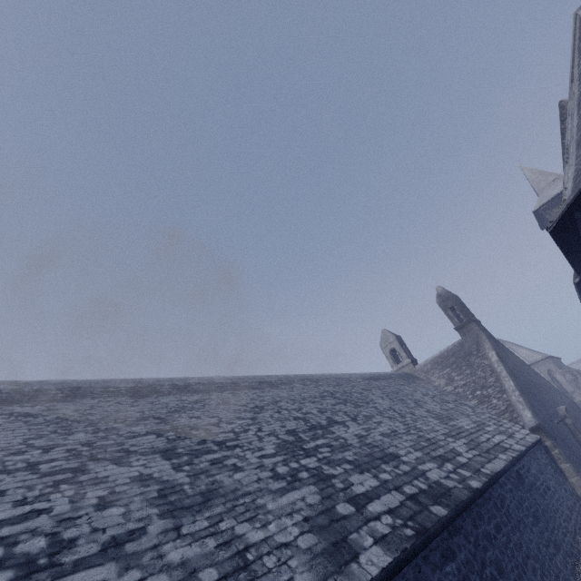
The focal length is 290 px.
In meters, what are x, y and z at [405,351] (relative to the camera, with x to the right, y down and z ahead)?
(9.35, 4.99, 23.64)

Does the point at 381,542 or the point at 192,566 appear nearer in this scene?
the point at 192,566

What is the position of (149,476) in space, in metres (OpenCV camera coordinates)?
(-2.57, 3.38, 5.29)

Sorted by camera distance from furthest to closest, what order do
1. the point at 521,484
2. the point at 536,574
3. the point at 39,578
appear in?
the point at 521,484
the point at 536,574
the point at 39,578

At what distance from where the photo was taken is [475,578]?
17.0ft

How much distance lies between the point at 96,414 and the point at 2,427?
5.87 feet

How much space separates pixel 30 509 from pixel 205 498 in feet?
7.89

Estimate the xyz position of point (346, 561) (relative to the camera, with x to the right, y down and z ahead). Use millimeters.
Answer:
(778, 3775, 4047)

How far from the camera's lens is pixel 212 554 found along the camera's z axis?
3830mm

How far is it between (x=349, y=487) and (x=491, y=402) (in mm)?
13075

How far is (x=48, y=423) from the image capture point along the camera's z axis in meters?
6.65

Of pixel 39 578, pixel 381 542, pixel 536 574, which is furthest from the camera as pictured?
pixel 536 574

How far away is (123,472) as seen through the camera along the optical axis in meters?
5.27

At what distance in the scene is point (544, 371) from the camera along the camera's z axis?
3353 centimetres

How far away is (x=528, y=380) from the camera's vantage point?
1788cm

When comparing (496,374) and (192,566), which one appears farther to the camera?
(496,374)

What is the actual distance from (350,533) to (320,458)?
7.43ft

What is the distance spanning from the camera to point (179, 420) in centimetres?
793

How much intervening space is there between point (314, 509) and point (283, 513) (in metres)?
0.57

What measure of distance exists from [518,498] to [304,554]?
7490 millimetres

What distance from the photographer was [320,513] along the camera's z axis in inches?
194

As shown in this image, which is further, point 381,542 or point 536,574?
point 536,574

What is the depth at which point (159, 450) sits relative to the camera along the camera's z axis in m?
6.24
